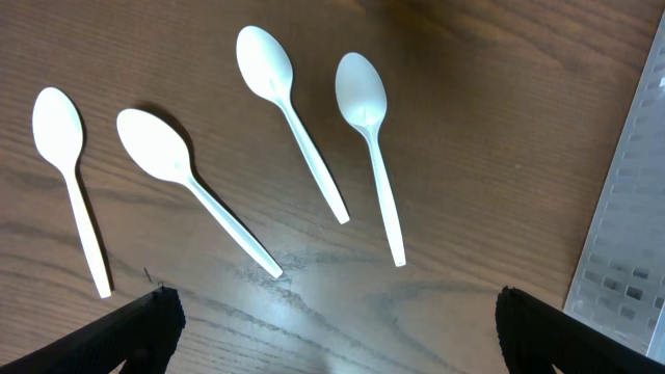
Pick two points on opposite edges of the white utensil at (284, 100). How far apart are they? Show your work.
True span ≈ 15.7 cm
Endpoints: (243, 28), (344, 205)
Span in the image = sqrt((344 - 243)^2 + (205 - 28)^2) = 204 px
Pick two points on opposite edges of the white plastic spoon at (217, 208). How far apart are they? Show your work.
True span ≈ 17.5 cm
Endpoints: (121, 112), (281, 272)
Span in the image = sqrt((281 - 121)^2 + (272 - 112)^2) = 226 px
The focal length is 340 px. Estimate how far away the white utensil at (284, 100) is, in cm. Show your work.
Depth = focal length * true span / span in the image = 340 * 15.7 / 204 = 26.2 cm
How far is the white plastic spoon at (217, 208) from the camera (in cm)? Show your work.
Depth = focal length * true span / span in the image = 340 * 17.5 / 226 = 26.3 cm
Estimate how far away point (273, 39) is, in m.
0.26
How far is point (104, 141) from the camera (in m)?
0.26
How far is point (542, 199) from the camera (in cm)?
26.4
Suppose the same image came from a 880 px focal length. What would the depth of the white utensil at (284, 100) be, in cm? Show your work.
Depth = focal length * true span / span in the image = 880 * 15.7 / 204 = 67.7 cm
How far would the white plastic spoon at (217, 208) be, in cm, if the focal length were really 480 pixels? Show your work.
Depth = focal length * true span / span in the image = 480 * 17.5 / 226 = 37.2 cm
